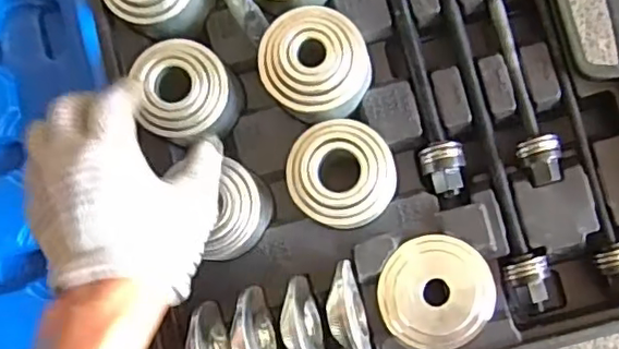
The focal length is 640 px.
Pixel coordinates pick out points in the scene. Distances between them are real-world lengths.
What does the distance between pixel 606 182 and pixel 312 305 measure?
0.793ft

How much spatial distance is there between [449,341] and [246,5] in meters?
0.292

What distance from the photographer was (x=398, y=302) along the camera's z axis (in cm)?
46.5

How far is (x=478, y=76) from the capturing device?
483mm

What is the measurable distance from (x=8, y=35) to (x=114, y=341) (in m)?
0.328

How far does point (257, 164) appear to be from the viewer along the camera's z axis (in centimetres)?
52.3

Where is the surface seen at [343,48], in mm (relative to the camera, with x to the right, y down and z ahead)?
(28, -90, 472)

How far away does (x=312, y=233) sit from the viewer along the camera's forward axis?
0.495 metres

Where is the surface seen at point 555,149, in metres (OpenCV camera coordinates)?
(0.186, -0.019, 0.461)

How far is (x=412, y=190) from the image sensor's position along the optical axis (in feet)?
1.632

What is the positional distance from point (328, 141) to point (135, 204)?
139 mm

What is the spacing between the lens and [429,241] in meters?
0.472

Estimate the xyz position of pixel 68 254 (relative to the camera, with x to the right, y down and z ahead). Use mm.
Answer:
(-130, 46, 392)

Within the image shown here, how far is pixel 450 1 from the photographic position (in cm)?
49.7

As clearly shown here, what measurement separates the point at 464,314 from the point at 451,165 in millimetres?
112

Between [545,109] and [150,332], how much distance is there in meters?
0.316

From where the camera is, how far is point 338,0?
52.1cm

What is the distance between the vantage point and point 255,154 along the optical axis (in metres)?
0.525
